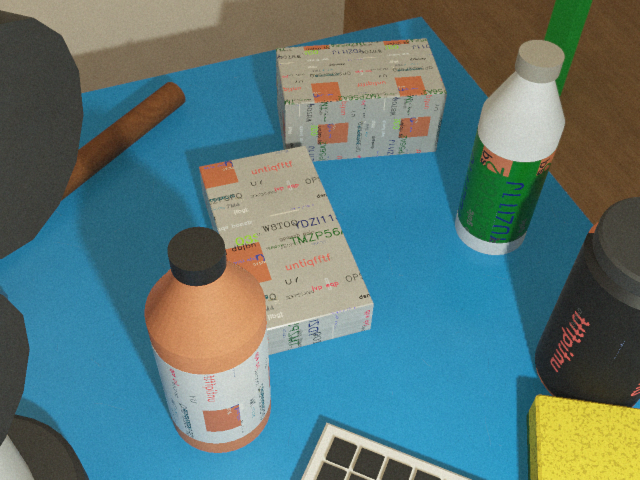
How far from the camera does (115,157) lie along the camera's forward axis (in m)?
0.679

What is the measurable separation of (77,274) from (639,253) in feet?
1.343

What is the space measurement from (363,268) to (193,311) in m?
0.229

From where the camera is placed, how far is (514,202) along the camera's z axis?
0.580 m

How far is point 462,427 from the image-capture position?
0.531m

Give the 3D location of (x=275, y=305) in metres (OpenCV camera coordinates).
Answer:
(-0.032, 0.047, 0.550)

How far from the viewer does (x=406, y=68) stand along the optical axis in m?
0.671

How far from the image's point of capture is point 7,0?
88.3cm

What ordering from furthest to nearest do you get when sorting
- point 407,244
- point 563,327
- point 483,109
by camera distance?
point 407,244
point 483,109
point 563,327

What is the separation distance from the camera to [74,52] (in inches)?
37.98

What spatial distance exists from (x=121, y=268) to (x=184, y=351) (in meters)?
0.212

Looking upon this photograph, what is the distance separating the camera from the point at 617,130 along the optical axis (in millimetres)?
2025

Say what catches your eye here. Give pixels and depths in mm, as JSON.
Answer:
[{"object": "bottle", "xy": [210, 344], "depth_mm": 419}]

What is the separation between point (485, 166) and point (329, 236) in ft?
0.420

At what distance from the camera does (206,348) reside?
1.376 feet

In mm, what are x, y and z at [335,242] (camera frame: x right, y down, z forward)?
(12, 2, 589)

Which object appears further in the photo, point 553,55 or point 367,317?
point 367,317

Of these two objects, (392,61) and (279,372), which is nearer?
(279,372)
